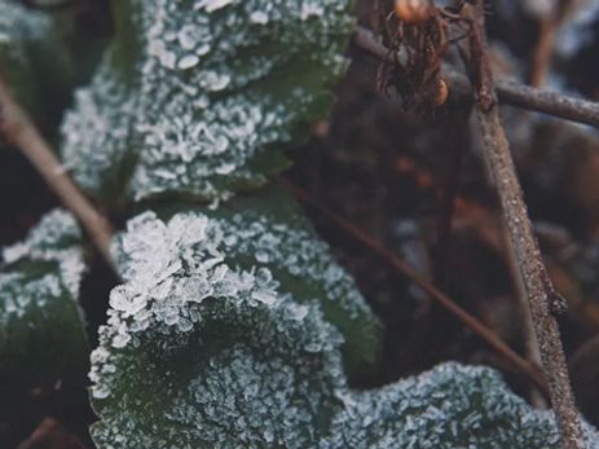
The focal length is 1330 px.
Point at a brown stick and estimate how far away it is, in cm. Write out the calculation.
Position in the image: (427, 290)
Endpoints: (280, 179), (546, 388)
Apparent size = sqrt((546 - 280)^2 + (388 - 179)^2) = 338 px
Physical size ≈ 6.5 cm
Distance from the camera = focal length * physical size / apparent size = 1330 * 6.5 / 338 = 25.6 cm
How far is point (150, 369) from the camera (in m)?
0.22
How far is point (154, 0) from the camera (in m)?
0.25
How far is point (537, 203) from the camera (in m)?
0.32
